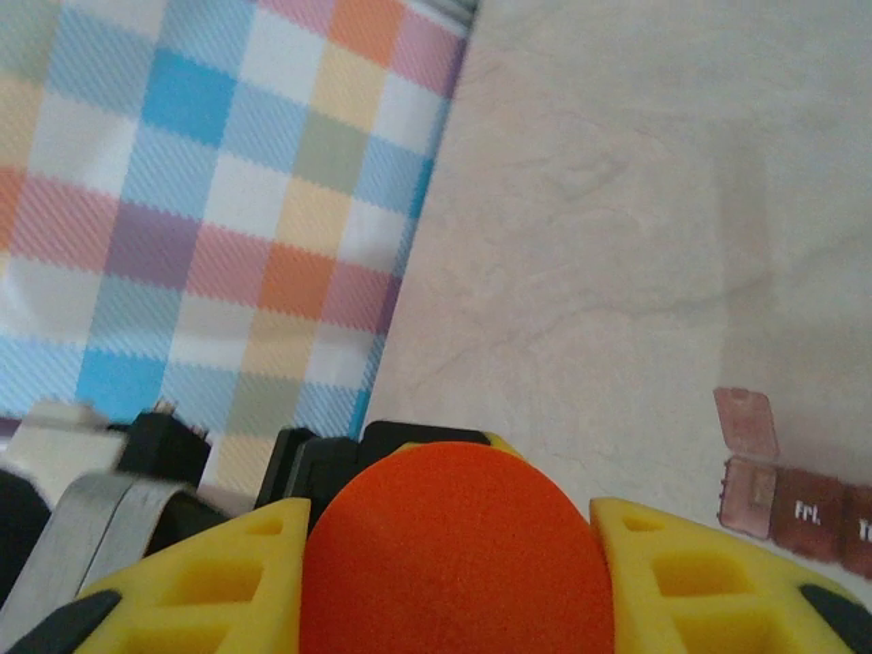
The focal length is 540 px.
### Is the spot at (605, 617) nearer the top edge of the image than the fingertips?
nope

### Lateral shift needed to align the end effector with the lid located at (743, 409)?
right 15.8 centimeters

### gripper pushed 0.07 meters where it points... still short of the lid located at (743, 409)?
yep

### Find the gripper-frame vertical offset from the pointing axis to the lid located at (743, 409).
down 8.5 centimeters

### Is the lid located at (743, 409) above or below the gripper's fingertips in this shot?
above

